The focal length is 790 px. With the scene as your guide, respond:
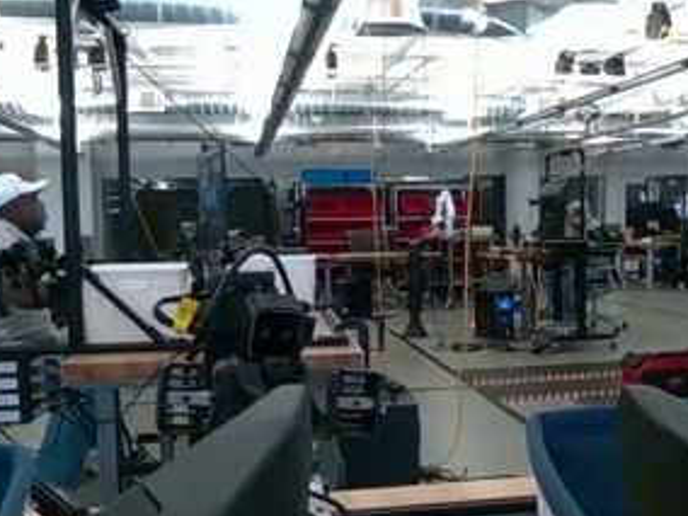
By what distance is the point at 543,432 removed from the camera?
28.5cm

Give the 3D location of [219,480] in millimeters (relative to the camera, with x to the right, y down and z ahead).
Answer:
(-12, 22, 76)

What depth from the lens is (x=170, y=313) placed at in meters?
2.405

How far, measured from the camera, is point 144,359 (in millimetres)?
2107

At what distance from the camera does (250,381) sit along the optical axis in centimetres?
61.0

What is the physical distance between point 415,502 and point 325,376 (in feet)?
1.036

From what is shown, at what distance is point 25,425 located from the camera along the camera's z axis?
87.42 inches

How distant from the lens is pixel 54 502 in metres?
0.775

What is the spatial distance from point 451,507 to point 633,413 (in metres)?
0.837

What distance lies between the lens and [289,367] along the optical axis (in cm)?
64.7

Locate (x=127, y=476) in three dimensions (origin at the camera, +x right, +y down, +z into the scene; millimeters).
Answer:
(-590, 597, 2160)

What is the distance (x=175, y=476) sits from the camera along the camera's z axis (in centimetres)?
7.8

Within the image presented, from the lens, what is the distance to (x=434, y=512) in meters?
0.880

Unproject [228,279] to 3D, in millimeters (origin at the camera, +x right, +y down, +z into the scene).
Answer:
(-99, 19, 693)
